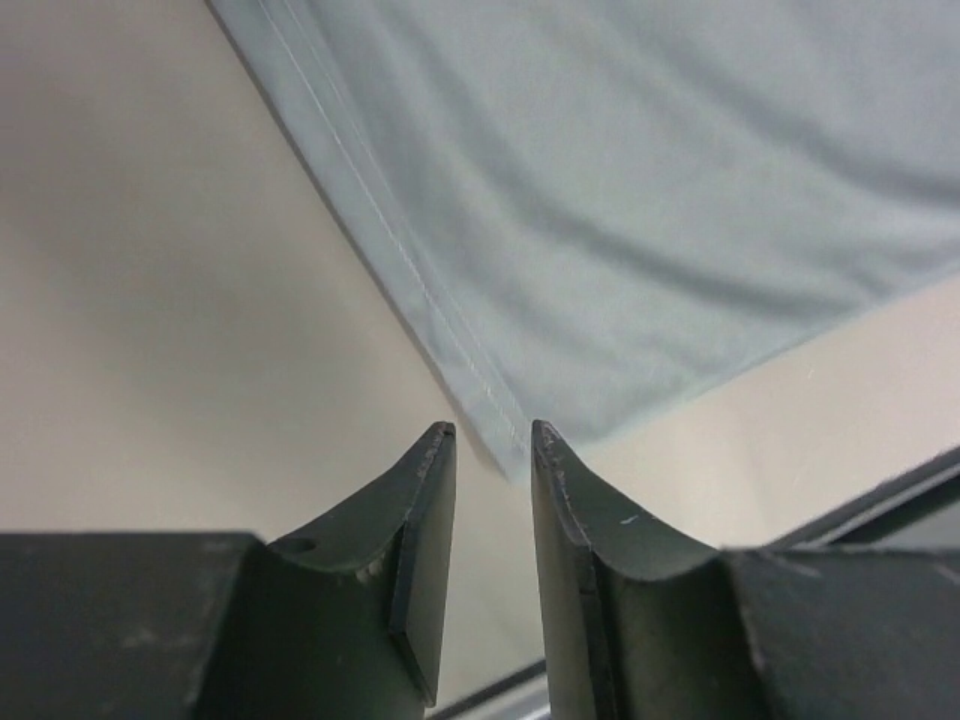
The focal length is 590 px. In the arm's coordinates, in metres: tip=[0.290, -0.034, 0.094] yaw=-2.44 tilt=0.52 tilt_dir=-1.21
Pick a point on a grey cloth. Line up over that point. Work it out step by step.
Grey cloth: pixel (611, 201)
Spot straight below the gripper: (454, 333)
Offset right in the picture ≈ 0.058 m
Offset up in the picture ≈ 0.047 m
Picture right, in the arm's axes = (cos(yaw), sin(yaw)) = (cos(-2.44), sin(-2.44)) = (-0.764, -0.645)
Picture up, in the arm's axes = (-sin(yaw), cos(yaw)) = (0.645, -0.764)
Move = offset right × picture right + offset up × picture up = 0.058 × (-0.764, -0.645) + 0.047 × (0.645, -0.764) = (-0.014, -0.073) m
New position = tip + move = (0.290, -0.034) + (-0.014, -0.073) = (0.276, -0.107) m
Length of the move = √((-0.014)² + (-0.073)²) = 0.074 m
Lined up before moving (within 0.02 m)? 0.074 ≥ 0.02, so no
